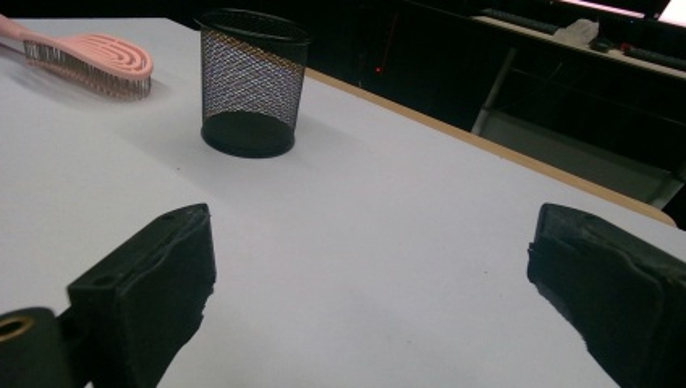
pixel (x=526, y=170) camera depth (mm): 396
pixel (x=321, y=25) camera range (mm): 1526
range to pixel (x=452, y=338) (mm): 185
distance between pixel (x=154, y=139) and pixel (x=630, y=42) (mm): 1657
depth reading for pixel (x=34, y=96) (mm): 306
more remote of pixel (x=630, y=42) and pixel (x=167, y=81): pixel (x=630, y=42)
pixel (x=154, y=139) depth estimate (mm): 287
